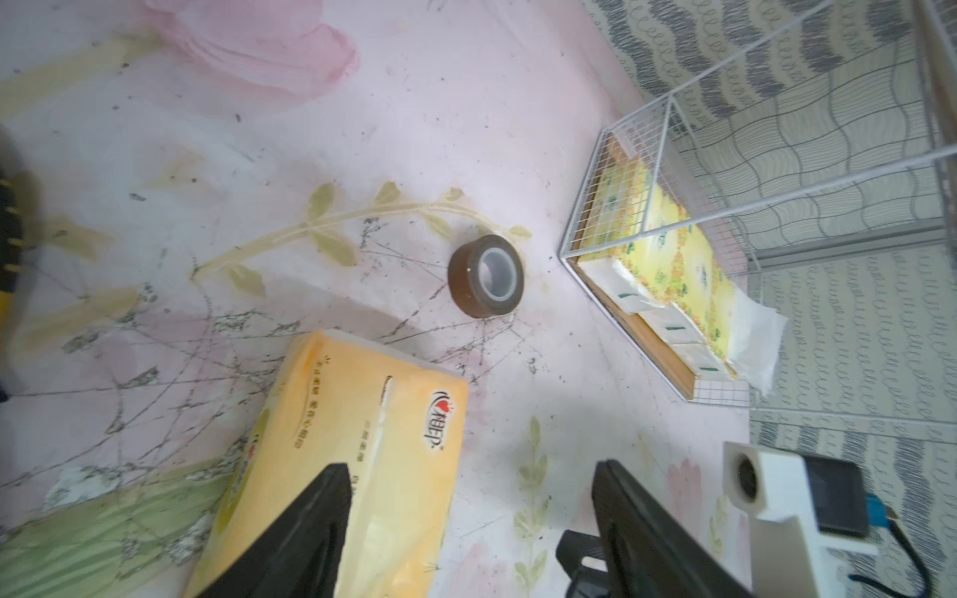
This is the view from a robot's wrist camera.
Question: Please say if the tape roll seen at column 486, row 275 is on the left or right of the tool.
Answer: Right, I think.

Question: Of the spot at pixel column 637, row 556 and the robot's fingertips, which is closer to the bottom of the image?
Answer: The spot at pixel column 637, row 556 is nearer the bottom of the image than the robot's fingertips.

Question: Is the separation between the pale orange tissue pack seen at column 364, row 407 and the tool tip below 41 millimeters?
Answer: No

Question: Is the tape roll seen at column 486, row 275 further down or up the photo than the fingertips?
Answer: In the photo, the tape roll seen at column 486, row 275 appears further up.

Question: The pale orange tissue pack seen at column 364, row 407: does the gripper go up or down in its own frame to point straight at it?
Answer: The gripper should go down.

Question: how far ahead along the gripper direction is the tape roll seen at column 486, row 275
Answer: Something like 16.1 centimeters.

